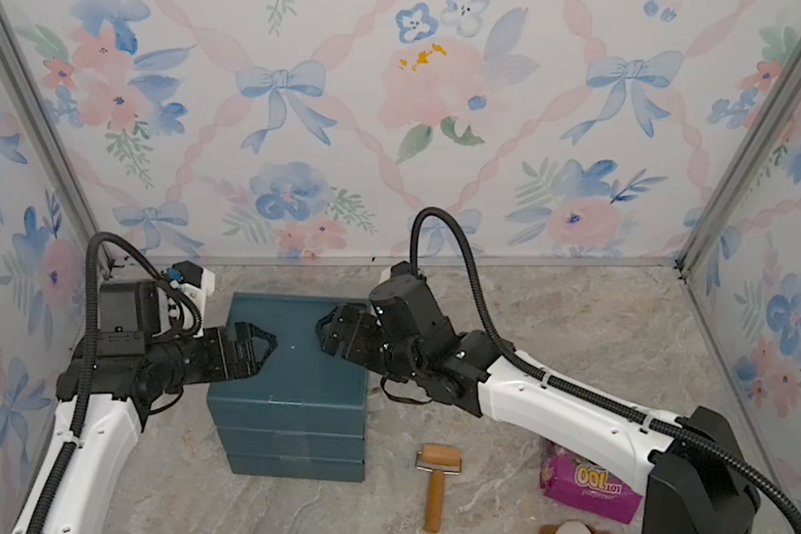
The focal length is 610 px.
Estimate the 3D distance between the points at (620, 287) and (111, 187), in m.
0.994
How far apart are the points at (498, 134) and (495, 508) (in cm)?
62.4
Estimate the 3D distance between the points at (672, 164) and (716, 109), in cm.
11.4
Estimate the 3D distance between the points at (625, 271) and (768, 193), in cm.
27.1
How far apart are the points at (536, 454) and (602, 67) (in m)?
0.622
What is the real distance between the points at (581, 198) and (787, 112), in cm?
33.5
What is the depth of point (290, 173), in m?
1.119
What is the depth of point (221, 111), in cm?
102.3
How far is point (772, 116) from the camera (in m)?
0.987
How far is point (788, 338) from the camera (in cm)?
99.0
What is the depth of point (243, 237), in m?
1.229
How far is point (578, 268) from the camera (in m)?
1.244
